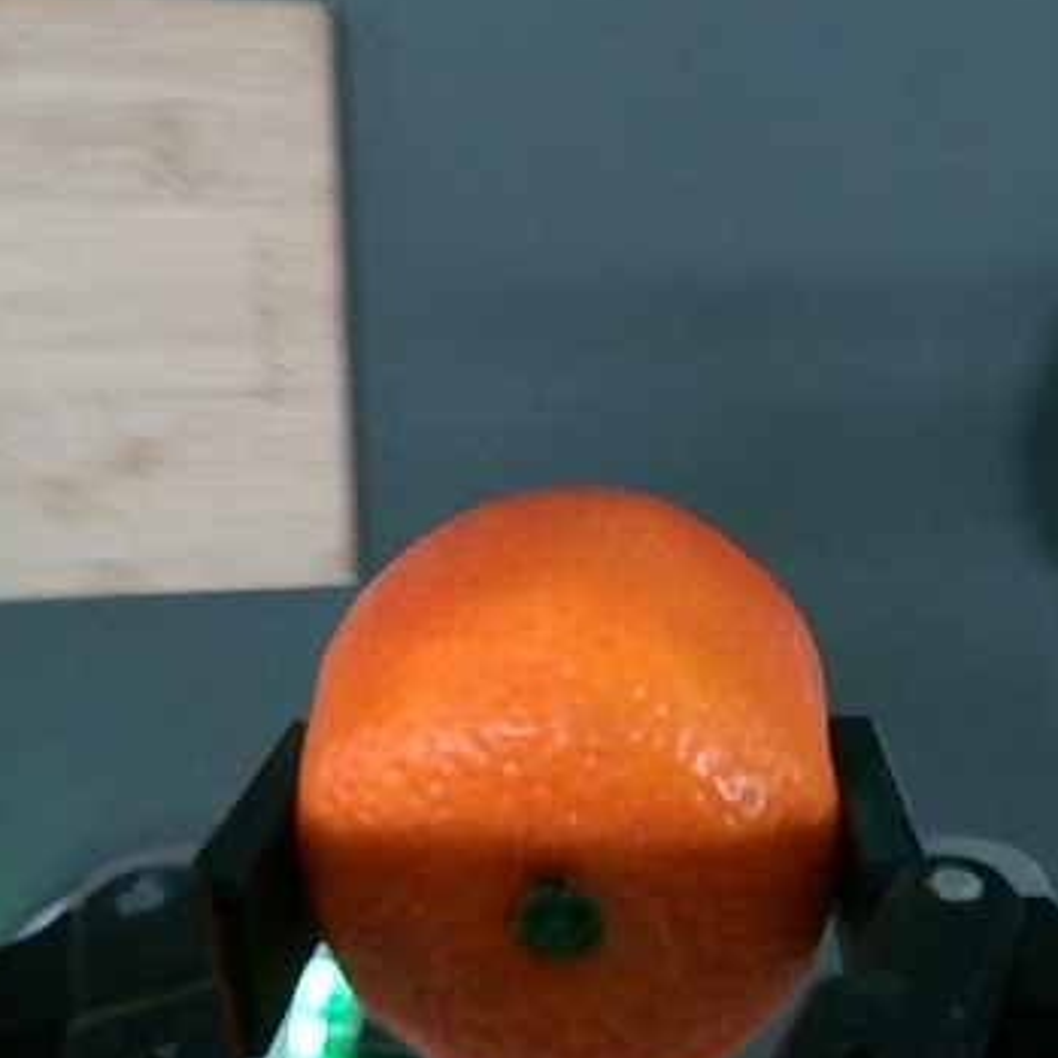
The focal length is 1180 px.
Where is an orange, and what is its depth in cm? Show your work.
Pixel: (571, 786)
Edges: (301, 789), (835, 789)
Span in the image = 835 - 301 = 534 px
Real span ≈ 5.9 cm
Distance = focal length * real span / span in the image = 1180 * 5.9 / 534 = 13.0 cm
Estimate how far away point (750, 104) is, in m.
0.47
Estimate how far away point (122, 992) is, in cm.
9.5
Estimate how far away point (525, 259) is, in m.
0.48
